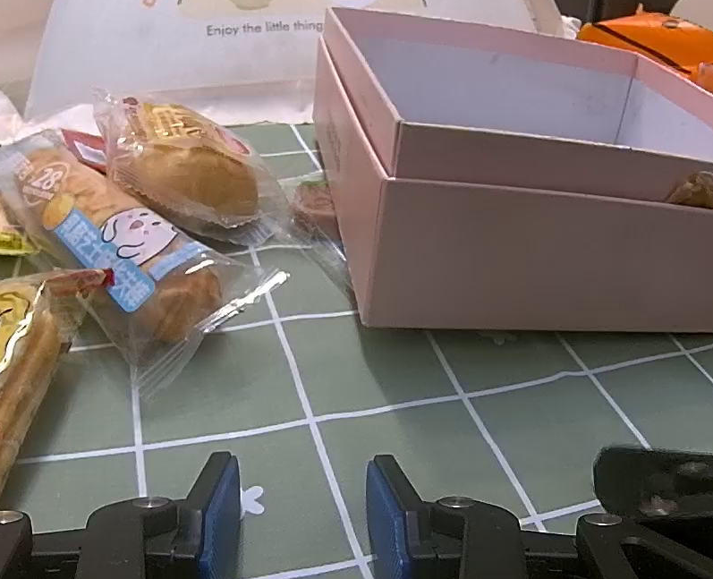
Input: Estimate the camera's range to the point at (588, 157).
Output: 19.7 centimetres
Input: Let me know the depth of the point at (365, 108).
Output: 22.2 centimetres
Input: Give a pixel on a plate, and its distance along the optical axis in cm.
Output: Not visible
